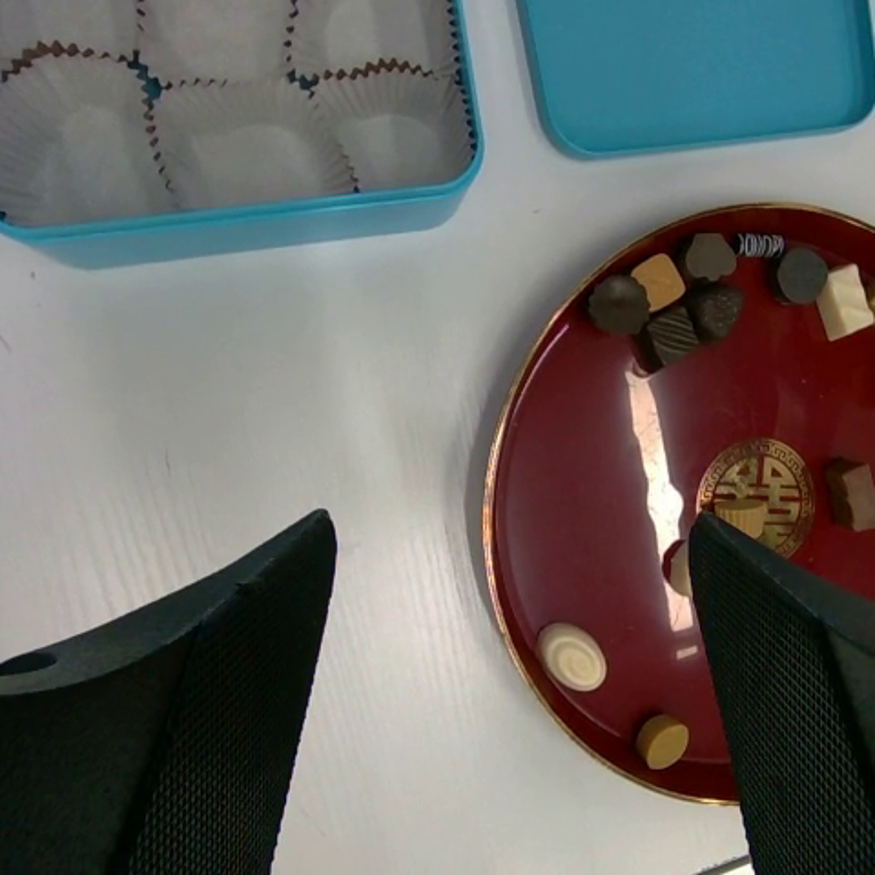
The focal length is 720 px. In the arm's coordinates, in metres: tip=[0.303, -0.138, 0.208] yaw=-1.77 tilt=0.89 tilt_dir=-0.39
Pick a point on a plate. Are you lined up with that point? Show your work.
Plate: at (611, 454)
Where the gripper would land if it went straight down: (418, 476)
Gap right in the image ≈ 0.095 m
Gap up in the image ≈ 0.010 m
Image right, in the arm's axes = (cos(yaw), sin(yaw)) = (cos(-1.77), sin(-1.77)) = (-0.198, -0.980)
Image up, in the arm's axes = (-sin(yaw), cos(yaw)) = (0.980, -0.198)
Move = gap right · image right + gap up · image up = 0.095 · (-0.198, -0.980) + 0.010 · (0.980, -0.198) = (-0.009, -0.095) m
Goal = tip + move = (0.303, -0.138) + (-0.009, -0.095) = (0.294, -0.233) m
Distance to move = √((-0.009)² + (-0.095)²) = 0.095 m
Lined up (within 0.02 m)? 0.095 ≥ 0.02, so no
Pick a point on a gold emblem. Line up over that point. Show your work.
Gold emblem: at (762, 469)
Where the gripper would land if it went straight down: (418, 476)
Gap right in the image ≈ 0.180 m
Gap up in the image ≈ 0.002 m
Image right, in the arm's axes = (cos(yaw), sin(yaw)) = (cos(-1.77), sin(-1.77)) = (-0.198, -0.980)
Image up, in the arm's axes = (-sin(yaw), cos(yaw)) = (0.980, -0.198)
Move = gap right · image right + gap up · image up = 0.180 · (-0.198, -0.980) + 0.002 · (0.980, -0.198) = (-0.034, -0.177) m
Goal = tip + move = (0.303, -0.138) + (-0.034, -0.177) = (0.269, -0.315) m
Distance to move = √((-0.034)² + (-0.177)²) = 0.180 m
Lined up already (within 0.02 m)? 0.180 ≥ 0.02, so no
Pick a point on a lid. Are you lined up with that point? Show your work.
Lid: at (631, 73)
Where the gripper would land if it went straight down: (418, 476)
Gap right in the image ≈ 0.104 m
Gap up in the image ≈ 0.198 m
Image right, in the arm's axes = (cos(yaw), sin(yaw)) = (cos(-1.77), sin(-1.77)) = (-0.198, -0.980)
Image up, in the arm's axes = (-sin(yaw), cos(yaw)) = (0.980, -0.198)
Move = gap right · image right + gap up · image up = 0.104 · (-0.198, -0.980) + 0.198 · (0.980, -0.198) = (0.173, -0.141) m
Goal = tip + move = (0.303, -0.138) + (0.173, -0.141) = (0.476, -0.279) m
Distance to move = √(0.173² + (-0.141)²) = 0.223 m
Lined up (within 0.02 m)? 0.223 ≥ 0.02, so no
